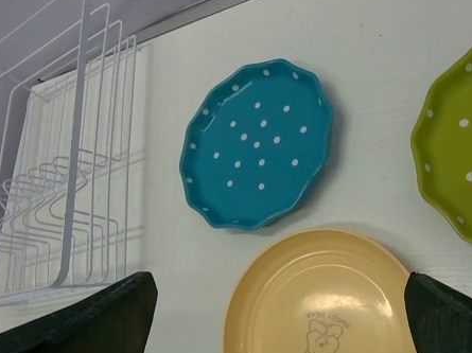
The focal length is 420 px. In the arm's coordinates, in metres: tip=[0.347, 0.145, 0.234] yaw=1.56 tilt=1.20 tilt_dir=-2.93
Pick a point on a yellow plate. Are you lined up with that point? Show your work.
Yellow plate: pixel (326, 348)
Spot straight below the gripper: (422, 317)
Error right in the picture ≈ -0.087 m
Error up in the picture ≈ -0.024 m
Picture right, in the arm's axes = (cos(yaw), sin(yaw)) = (cos(1.56), sin(1.56)) = (0.011, 1.000)
Picture up, in the arm's axes = (-sin(yaw), cos(yaw)) = (-1.000, 0.011)
Move = error right · picture right + error up · picture up = -0.087 · (0.011, 1.000) + (-0.024) · (-1.000, 0.011) = (0.023, -0.087) m
Goal = tip + move = (0.347, 0.145) + (0.023, -0.087) = (0.370, 0.058) m
Distance to move = √(0.023² + (-0.087)²) = 0.090 m
Lined up (within 0.02 m)? 0.090 ≥ 0.02, so no
